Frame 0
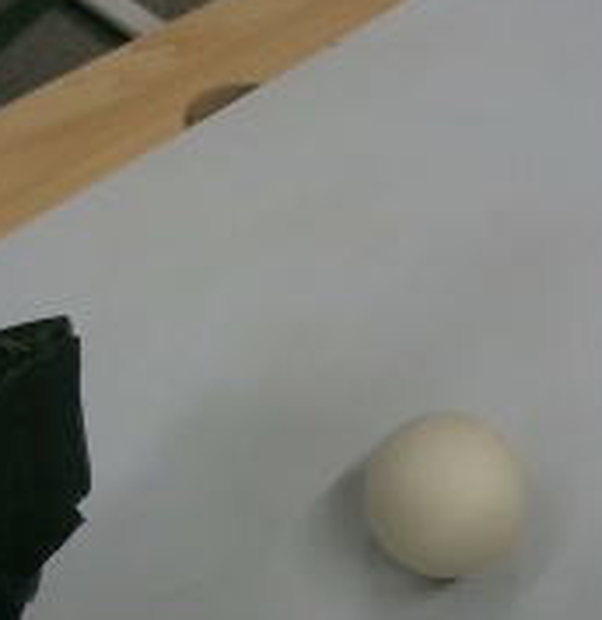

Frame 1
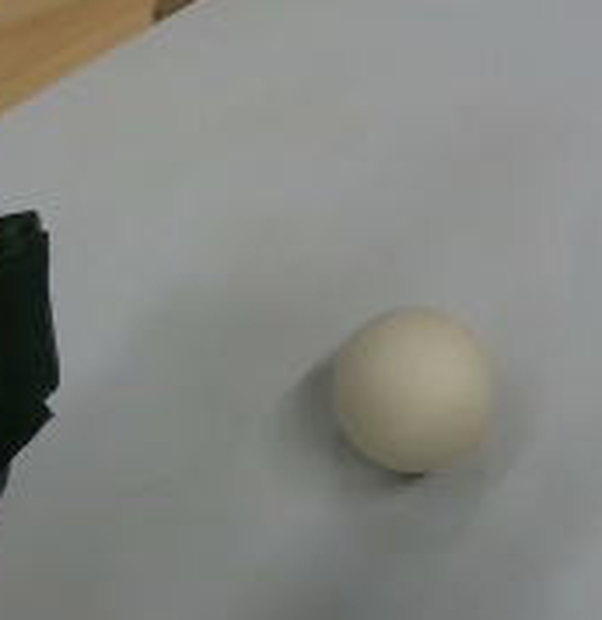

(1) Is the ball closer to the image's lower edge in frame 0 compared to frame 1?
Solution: Yes.
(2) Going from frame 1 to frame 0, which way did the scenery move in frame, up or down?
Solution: Down.
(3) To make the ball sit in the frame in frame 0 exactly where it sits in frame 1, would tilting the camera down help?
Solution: Yes.
